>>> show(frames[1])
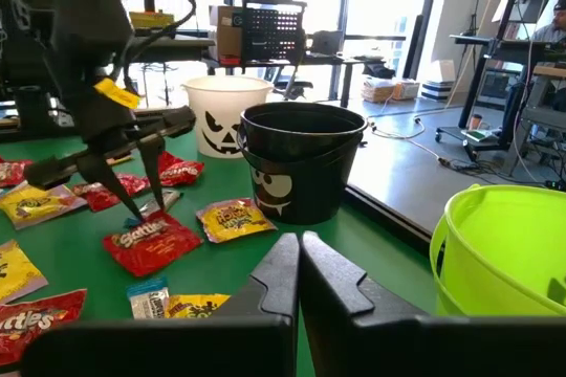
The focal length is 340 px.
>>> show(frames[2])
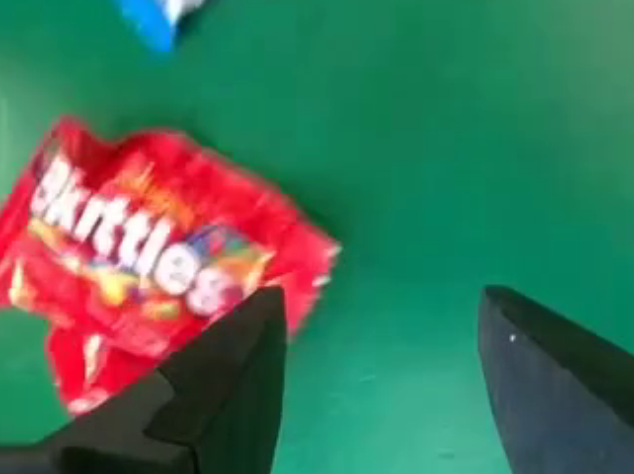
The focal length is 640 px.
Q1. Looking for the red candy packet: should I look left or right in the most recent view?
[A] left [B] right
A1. A

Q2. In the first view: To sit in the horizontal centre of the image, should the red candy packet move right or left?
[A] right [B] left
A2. A

